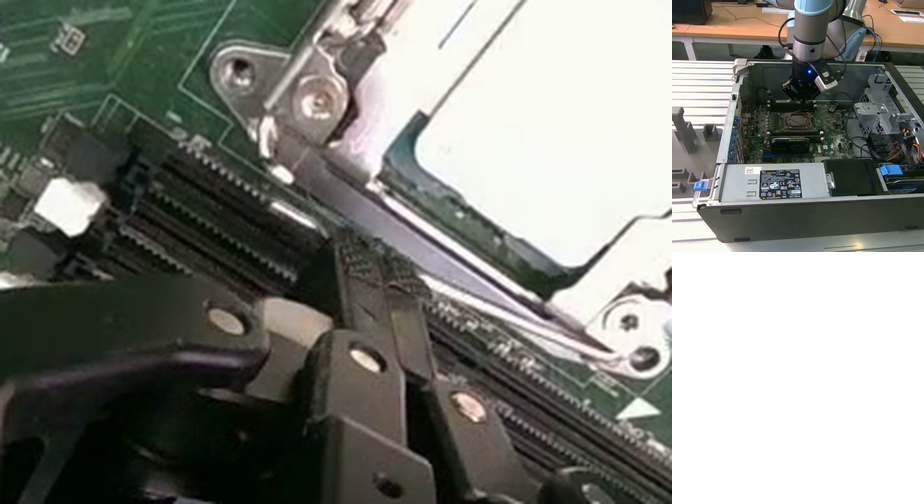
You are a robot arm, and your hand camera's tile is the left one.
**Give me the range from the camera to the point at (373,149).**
0.155 metres

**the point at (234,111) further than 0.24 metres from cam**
nope

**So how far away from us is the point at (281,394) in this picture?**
0.112 metres

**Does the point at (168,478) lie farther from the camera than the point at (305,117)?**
nope

